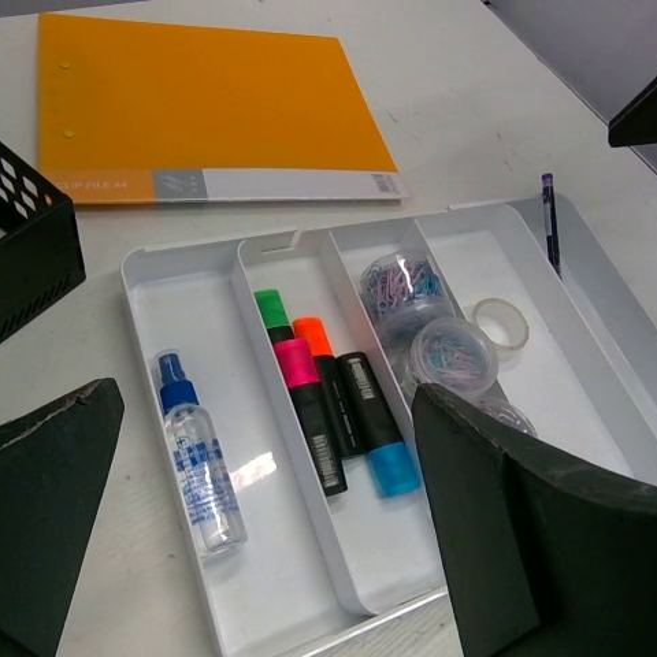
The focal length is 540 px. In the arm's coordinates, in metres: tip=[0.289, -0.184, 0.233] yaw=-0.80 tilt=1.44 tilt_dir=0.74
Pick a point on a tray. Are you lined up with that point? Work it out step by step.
Tray: at (326, 568)
Spot straight below the gripper: (199, 531)
Gap right in the image ≈ 0.083 m
Gap up in the image ≈ -0.014 m
Image right, in the arm's axes = (cos(yaw), sin(yaw)) = (cos(-0.80), sin(-0.80)) = (0.697, -0.717)
Image up, in the arm's axes = (-sin(yaw), cos(yaw)) = (0.717, 0.697)
Move = gap right * image right + gap up * image up = 0.083 * (0.697, -0.717) + (-0.014) * (0.717, 0.697) = (0.048, -0.069) m
Target = tip + move = (0.289, -0.184) + (0.048, -0.069) = (0.337, -0.253) m
Distance to move = sqrt(0.048^2 + (-0.069)^2) = 0.084 m
Lined up (within 0.02 m)? 0.084 >= 0.02, so no
